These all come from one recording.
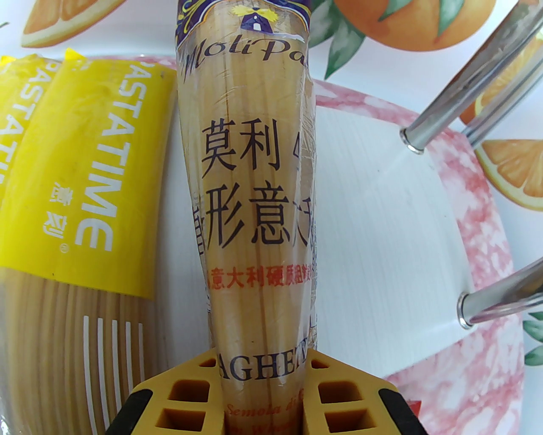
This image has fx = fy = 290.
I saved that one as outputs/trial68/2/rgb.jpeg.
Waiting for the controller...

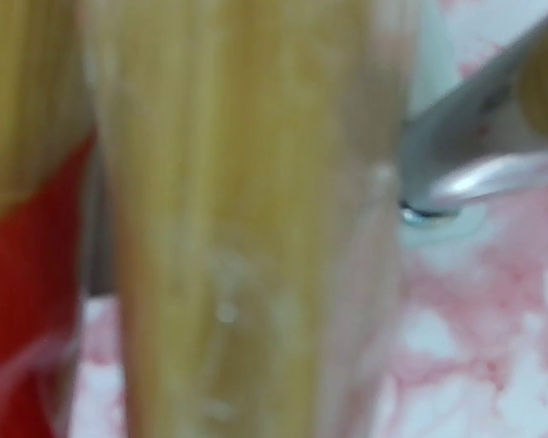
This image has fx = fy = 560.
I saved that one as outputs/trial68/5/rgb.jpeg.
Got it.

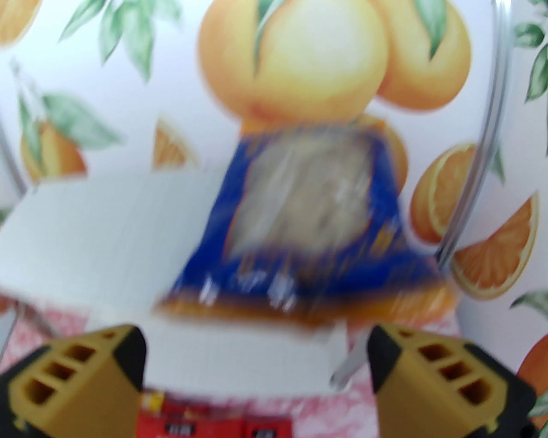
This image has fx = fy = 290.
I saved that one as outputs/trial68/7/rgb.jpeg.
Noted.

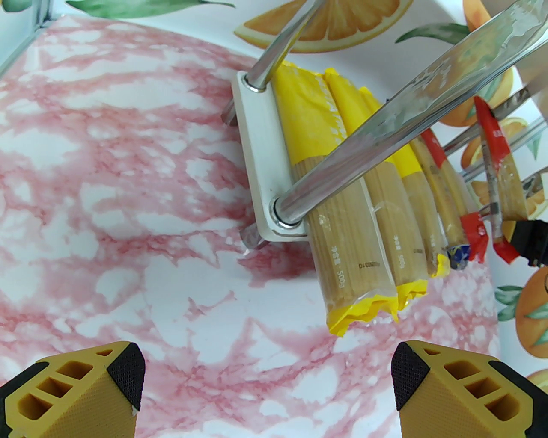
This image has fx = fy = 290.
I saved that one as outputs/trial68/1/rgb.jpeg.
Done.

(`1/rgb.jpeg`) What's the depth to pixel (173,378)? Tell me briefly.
Maybe 201 mm.

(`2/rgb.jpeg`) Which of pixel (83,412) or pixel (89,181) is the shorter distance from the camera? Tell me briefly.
Pixel (83,412), it seems.

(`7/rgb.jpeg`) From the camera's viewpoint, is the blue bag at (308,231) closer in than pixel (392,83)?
Yes

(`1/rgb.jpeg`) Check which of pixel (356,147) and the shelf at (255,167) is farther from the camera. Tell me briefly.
It's the shelf at (255,167).

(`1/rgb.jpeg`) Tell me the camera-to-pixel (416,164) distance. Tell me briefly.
Close to 325 mm.

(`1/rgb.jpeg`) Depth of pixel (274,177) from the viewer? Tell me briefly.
247 mm from the camera.

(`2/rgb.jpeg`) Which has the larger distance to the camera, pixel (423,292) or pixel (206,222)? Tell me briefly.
Pixel (423,292) sits farther back.

